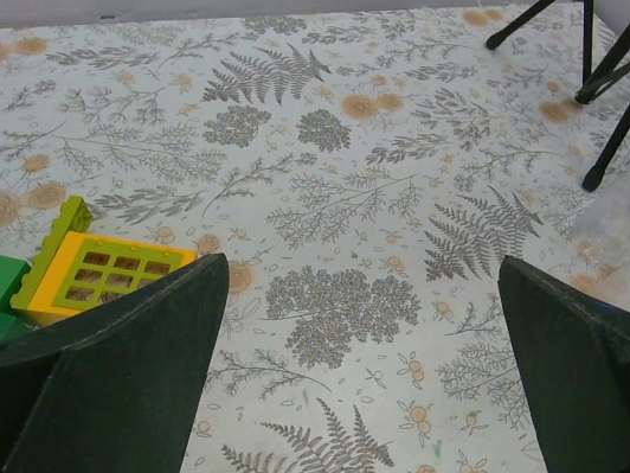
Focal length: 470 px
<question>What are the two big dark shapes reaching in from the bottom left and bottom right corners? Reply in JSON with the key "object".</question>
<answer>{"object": "gripper fingers"}</answer>
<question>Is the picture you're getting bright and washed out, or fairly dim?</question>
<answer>Fairly dim</answer>
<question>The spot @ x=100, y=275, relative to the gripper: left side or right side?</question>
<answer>left</answer>
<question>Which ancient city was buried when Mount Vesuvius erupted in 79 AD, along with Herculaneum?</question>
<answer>Pompeii</answer>
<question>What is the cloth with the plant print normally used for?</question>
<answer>Covering a table</answer>
